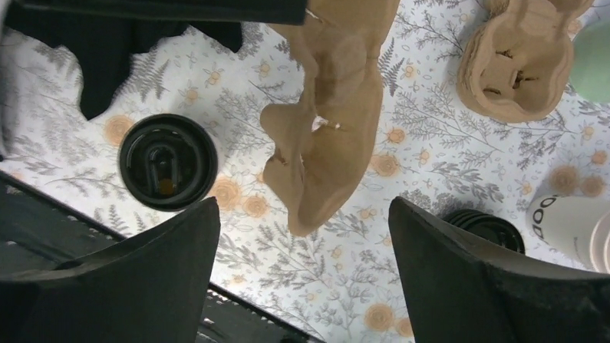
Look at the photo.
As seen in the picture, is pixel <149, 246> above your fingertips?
No.

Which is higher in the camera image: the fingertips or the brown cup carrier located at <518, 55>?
The brown cup carrier located at <518, 55> is higher in the camera image.

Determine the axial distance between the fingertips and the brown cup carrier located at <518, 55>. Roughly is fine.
Roughly 260 millimetres ahead of the tips.

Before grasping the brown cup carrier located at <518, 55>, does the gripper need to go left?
no

